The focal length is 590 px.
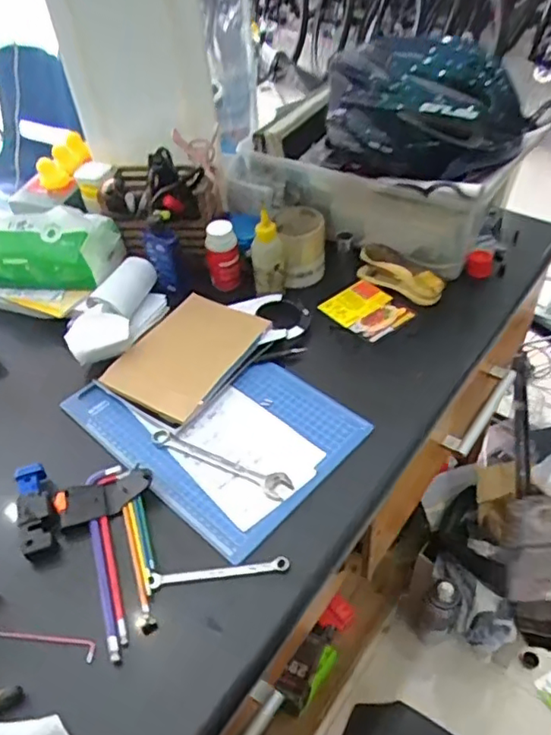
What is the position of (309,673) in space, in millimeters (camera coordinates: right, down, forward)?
(64, 577, 1105)

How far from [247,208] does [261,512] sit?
1.599 ft

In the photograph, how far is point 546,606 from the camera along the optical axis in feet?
1.220

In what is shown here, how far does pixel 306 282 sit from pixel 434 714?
97.1 centimetres

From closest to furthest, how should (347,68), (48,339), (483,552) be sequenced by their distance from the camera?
1. (347,68)
2. (48,339)
3. (483,552)

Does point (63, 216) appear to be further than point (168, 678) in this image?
Yes

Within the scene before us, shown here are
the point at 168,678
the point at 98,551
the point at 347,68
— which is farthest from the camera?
the point at 347,68

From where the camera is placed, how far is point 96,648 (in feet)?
1.716

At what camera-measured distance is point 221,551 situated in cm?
58.0

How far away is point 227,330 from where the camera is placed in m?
0.771

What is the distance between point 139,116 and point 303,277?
339 mm

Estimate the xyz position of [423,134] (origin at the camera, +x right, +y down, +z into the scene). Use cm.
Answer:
(18.5, -29.1, 73.2)

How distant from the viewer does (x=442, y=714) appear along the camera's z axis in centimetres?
122.1

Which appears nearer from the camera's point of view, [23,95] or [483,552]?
[483,552]

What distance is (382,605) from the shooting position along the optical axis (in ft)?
4.257

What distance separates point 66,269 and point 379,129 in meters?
0.456

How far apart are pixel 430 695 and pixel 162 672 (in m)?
0.944

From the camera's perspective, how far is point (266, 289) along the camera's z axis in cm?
82.7

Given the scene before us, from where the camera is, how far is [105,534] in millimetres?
598

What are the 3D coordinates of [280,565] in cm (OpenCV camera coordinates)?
(0.5, 19.0, 56.2)

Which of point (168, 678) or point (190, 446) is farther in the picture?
point (190, 446)

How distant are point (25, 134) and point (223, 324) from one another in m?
1.824

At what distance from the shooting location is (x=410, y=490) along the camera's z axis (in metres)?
1.215
